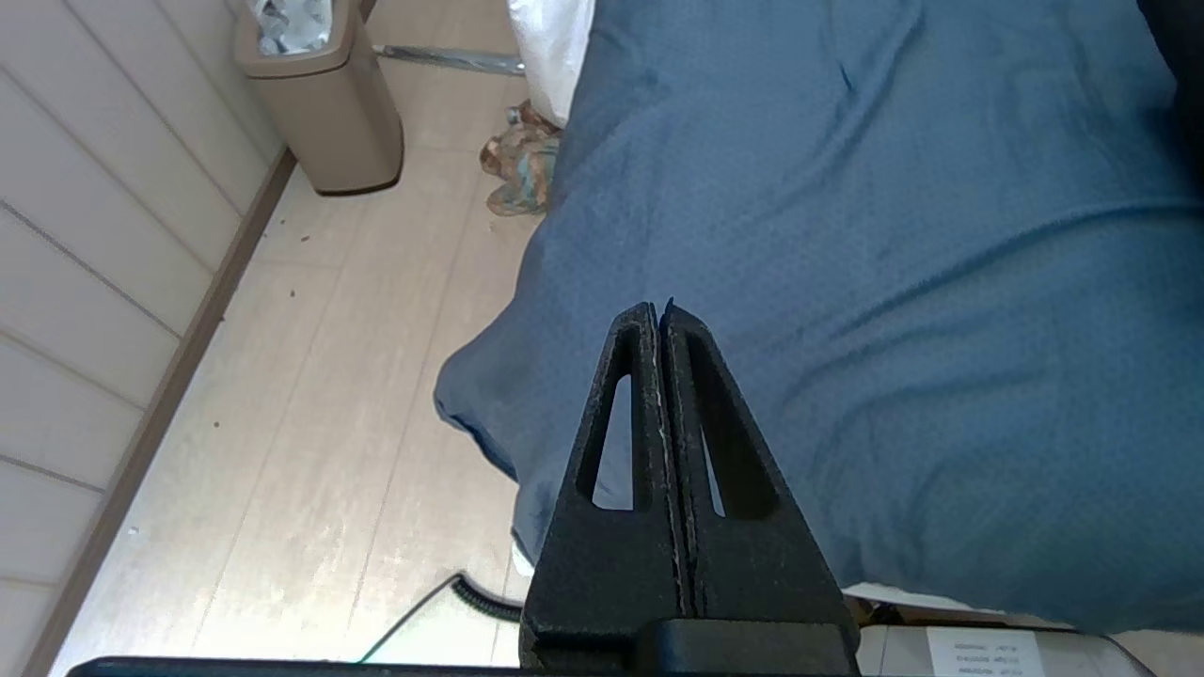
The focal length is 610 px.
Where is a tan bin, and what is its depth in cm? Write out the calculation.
Position in the image: (324, 92)
Opposite edges: (269, 112), (380, 72)
Size in the image = √((380 − 269)² + (112 − 72)²) = 118 px
Real size ≈ 22.2 cm
Depth = focal length × real size ÷ size in the image = 610 × 22.2 ÷ 118 = 114.8 cm
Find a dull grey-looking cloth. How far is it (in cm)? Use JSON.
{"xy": [876, 172], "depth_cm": 41.2}
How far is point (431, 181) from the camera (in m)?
1.365
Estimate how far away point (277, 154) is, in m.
1.343
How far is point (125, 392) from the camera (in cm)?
108.7
